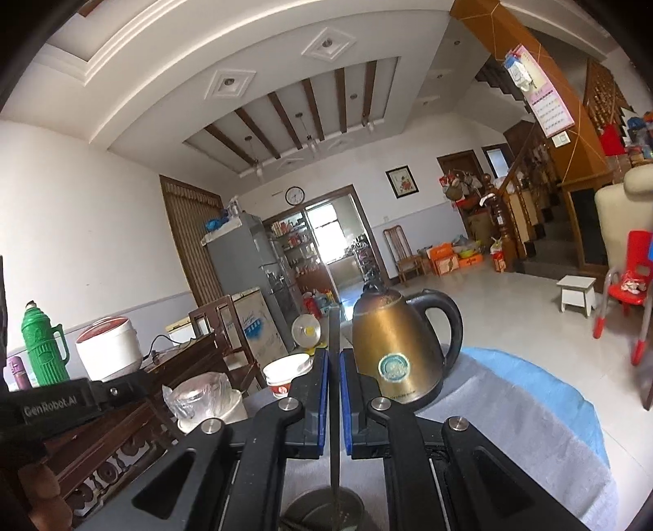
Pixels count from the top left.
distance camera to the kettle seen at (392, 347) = 0.39 m
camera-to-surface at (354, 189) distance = 4.39 m
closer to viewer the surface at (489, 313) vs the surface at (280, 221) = The surface at (489, 313)
